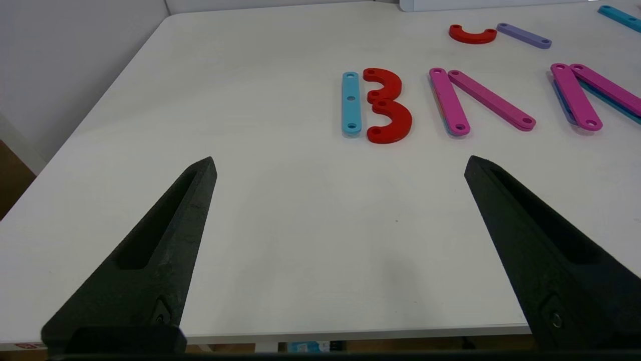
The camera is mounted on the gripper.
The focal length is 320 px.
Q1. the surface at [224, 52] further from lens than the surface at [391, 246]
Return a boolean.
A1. true

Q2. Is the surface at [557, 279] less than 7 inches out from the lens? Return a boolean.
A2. true

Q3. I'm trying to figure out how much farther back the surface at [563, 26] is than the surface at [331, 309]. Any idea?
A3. ~10.0 inches

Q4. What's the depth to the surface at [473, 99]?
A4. ~14.6 inches

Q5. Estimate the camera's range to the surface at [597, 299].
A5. ~2.5 inches

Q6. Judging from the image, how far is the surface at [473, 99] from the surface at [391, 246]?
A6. ~8.8 inches

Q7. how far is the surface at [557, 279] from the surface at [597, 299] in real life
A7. ~0.4 inches

